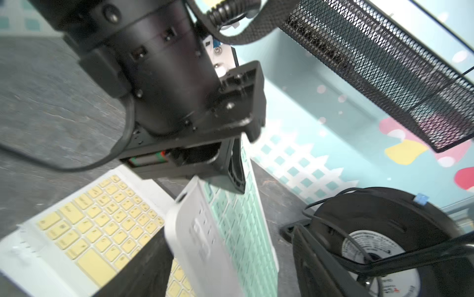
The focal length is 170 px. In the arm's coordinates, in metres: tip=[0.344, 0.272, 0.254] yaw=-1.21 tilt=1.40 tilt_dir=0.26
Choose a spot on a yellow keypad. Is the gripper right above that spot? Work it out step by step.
Yellow keypad: pixel (51, 219)
Where the gripper would land: (215, 254)
Error right in the picture ~ -0.155 m
Error up in the picture ~ 0.073 m
Picture right, in the arm's axes = (cos(yaw), sin(yaw)) = (cos(-1.21), sin(-1.21)) = (0.353, -0.936)
Picture up, in the arm's axes = (-sin(yaw), cos(yaw)) = (0.936, 0.353)
Move = error right * picture right + error up * picture up = -0.155 * (0.353, -0.936) + 0.073 * (0.936, 0.353) = (0.014, 0.171) m
New position = tip + move = (0.344, 0.272) + (0.014, 0.171) = (0.358, 0.443) m
Distance to move = sqrt(0.014**2 + 0.171**2) = 0.172 m
Lined up (within 0.02 m)? 0.172 >= 0.02, so no
